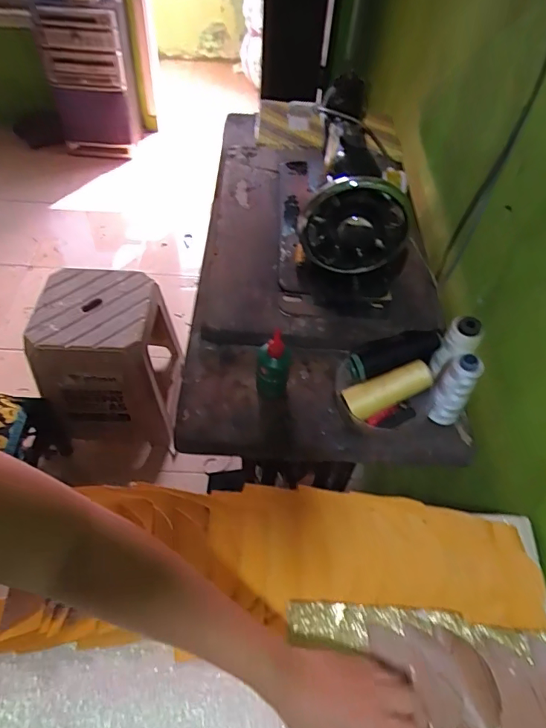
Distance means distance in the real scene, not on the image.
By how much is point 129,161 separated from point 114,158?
0.266 ft

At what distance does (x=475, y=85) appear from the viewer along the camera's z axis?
83.8 centimetres

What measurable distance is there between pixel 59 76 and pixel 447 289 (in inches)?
89.07

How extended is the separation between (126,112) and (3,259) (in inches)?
45.14

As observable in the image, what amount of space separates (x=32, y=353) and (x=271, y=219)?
27.28 inches

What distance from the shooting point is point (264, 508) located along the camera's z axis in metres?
0.537

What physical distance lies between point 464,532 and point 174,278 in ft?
5.522

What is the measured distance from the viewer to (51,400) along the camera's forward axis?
4.104ft

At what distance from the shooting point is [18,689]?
1.466ft

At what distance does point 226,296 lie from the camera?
74.7 cm

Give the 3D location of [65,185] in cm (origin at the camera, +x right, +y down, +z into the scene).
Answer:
(-98.8, -84.9, 231.6)

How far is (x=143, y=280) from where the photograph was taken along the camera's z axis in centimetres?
129.2

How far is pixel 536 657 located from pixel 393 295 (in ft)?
1.692

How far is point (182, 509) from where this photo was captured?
537 millimetres

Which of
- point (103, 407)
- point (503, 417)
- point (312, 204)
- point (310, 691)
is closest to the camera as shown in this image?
point (310, 691)

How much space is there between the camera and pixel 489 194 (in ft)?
2.242

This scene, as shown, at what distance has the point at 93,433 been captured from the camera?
1.367 m

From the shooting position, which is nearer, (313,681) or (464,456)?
(313,681)

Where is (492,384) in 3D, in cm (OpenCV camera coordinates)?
(33.9, 3.2, 75.3)

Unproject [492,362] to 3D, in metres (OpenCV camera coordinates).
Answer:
(0.335, -0.003, 0.741)

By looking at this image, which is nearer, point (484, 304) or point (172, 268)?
point (484, 304)

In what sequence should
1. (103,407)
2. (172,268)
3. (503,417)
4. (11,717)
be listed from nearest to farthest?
(11,717), (503,417), (103,407), (172,268)

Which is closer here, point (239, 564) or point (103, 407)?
point (239, 564)
